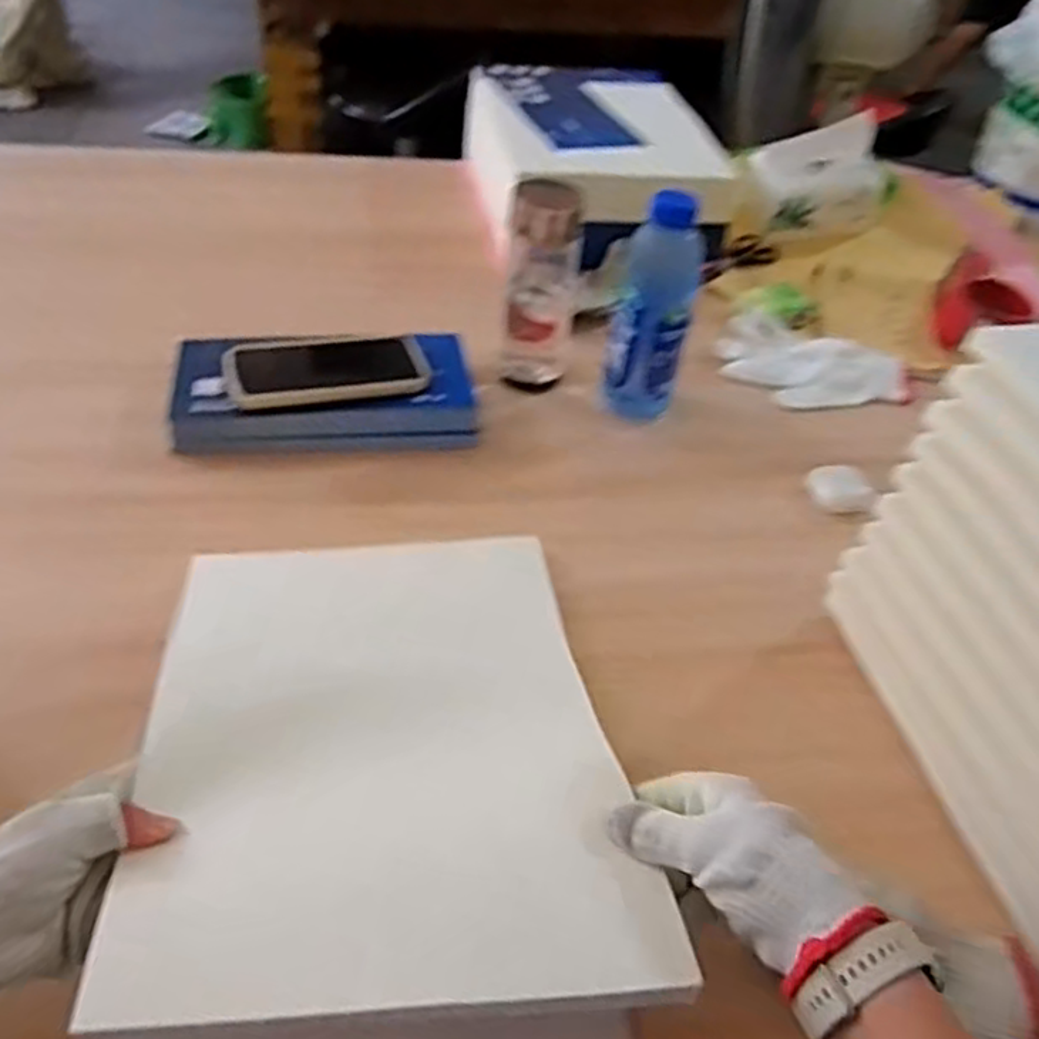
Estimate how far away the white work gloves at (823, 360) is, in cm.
94.2
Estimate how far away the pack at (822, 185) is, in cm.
109.2
